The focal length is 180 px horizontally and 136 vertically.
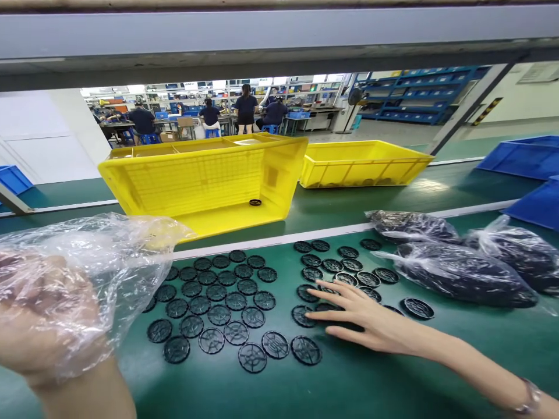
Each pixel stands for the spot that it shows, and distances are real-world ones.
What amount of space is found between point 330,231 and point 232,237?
311mm

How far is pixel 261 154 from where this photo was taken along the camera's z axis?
2.012ft

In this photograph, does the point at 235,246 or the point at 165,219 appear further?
the point at 235,246

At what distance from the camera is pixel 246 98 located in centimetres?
339.4

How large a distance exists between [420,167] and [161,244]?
1.10 meters

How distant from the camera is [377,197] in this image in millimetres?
1013

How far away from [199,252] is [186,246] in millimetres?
58

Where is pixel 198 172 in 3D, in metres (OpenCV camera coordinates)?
(-0.244, -0.156, 0.530)

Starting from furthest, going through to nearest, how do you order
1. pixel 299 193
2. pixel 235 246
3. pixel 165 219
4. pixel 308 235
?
pixel 299 193, pixel 308 235, pixel 235 246, pixel 165 219

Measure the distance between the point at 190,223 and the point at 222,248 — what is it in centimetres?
18.8

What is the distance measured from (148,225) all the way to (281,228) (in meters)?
0.46

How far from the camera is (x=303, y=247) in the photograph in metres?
0.57

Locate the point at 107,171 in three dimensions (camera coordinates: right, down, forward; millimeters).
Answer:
(-319, -99, 266)

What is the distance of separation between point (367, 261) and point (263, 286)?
0.29 meters

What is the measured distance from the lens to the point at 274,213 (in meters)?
0.68

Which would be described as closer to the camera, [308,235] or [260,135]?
[260,135]

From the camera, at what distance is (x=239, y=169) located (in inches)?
23.93

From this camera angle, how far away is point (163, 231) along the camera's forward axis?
11.99 inches

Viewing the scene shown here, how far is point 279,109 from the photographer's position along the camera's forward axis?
13.075ft

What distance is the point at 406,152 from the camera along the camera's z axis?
1109 millimetres

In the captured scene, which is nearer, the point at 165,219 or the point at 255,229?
the point at 165,219

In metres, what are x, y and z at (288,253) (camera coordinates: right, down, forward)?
(0.021, 0.161, 0.538)

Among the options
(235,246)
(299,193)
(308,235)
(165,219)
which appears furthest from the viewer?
(299,193)
